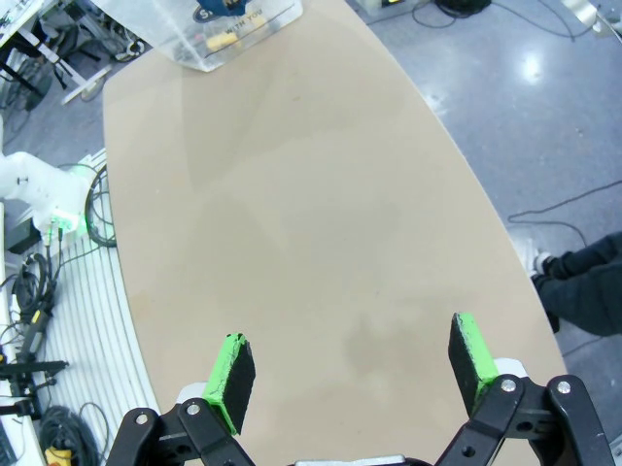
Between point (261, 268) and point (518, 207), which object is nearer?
point (261, 268)

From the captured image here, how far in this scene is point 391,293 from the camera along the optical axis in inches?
14.59

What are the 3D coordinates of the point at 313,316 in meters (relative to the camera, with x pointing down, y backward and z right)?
(0.081, -0.388, 0.009)

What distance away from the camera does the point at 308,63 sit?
477 millimetres

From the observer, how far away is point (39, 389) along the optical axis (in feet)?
2.14

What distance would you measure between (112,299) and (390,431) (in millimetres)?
575

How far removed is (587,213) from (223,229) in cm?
122.0

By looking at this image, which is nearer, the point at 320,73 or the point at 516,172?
the point at 320,73

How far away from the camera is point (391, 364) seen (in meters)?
0.35

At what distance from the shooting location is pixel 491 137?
1.13 metres

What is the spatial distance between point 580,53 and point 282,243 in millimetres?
1701

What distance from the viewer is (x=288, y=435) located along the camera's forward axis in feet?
1.18

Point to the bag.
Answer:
(209, 23)

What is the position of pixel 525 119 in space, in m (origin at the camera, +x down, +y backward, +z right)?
(-0.468, -1.108, 0.833)

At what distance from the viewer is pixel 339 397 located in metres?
0.36

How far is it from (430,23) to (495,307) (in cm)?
150.0

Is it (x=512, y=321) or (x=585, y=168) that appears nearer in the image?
(x=512, y=321)

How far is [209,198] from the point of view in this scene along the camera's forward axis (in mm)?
462
